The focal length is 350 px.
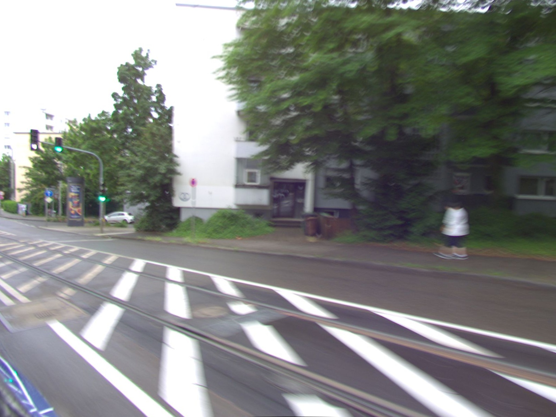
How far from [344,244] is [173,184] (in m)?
13.5

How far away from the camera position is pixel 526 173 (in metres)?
20.7

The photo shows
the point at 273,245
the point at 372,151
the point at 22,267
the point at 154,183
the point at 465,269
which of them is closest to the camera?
the point at 465,269

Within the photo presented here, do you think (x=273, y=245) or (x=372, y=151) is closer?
(x=372, y=151)

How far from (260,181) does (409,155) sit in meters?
11.0

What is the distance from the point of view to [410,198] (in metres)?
12.0

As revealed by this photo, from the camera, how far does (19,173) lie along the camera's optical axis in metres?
58.5

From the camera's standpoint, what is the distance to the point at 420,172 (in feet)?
39.3

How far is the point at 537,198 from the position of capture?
20699 mm

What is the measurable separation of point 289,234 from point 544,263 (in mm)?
11180

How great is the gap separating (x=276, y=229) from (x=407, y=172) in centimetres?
940

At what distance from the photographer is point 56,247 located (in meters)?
14.8

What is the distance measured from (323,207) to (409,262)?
12.7 meters

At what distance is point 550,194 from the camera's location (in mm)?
20706

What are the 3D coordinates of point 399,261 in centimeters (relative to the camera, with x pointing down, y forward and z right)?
(136, 907, 324)

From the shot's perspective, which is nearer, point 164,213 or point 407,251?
point 407,251

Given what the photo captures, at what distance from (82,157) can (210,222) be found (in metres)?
22.5

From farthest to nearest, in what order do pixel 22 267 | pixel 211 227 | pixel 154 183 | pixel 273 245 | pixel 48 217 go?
1. pixel 48 217
2. pixel 154 183
3. pixel 211 227
4. pixel 273 245
5. pixel 22 267

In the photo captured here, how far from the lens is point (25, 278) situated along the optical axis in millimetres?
7995

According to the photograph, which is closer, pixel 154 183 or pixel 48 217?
pixel 154 183

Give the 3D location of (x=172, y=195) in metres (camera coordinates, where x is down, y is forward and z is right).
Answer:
(-0.78, 21.43, -6.39)

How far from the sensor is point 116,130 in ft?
92.4

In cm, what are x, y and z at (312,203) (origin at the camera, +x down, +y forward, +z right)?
(-31, 2104, 212)
